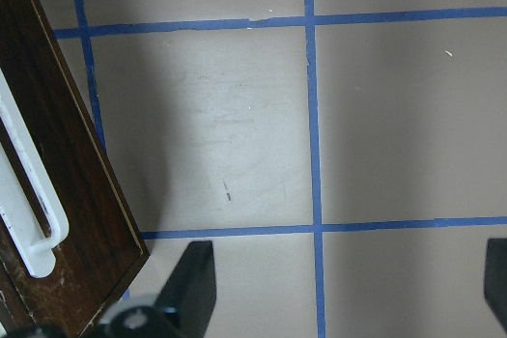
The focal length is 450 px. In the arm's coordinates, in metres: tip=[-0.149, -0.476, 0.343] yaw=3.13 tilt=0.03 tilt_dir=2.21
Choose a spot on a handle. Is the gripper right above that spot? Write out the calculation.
Handle: pixel (33, 245)
Where the gripper would land: (328, 101)
Offset right in the image ≈ -0.232 m
Offset up in the image ≈ -0.082 m
Image right, in the arm's axes = (cos(yaw), sin(yaw)) = (cos(3.13), sin(3.13)) = (-1.000, 0.012)
Image up, in the arm's axes = (-sin(yaw), cos(yaw)) = (-0.012, -1.000)
Move = offset right · image right + offset up · image up = -0.232 · (-1.000, 0.012) + (-0.082) · (-0.012, -1.000) = (0.233, 0.079) m
Target = tip + move = (-0.149, -0.476) + (0.233, 0.079) = (0.084, -0.397) m
Distance to move = √(0.233² + 0.079²) = 0.246 m
Lined up (within 0.02 m)? 0.246 ≥ 0.02, so no
